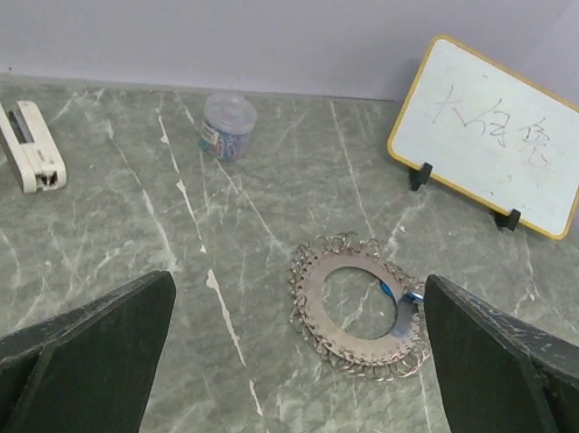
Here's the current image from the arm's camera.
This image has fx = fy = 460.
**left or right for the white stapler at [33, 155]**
I'd say left.

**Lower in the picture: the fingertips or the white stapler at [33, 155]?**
The fingertips are lower in the picture.

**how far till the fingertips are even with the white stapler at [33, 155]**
Close to 0.229 m.

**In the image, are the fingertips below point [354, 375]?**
No.

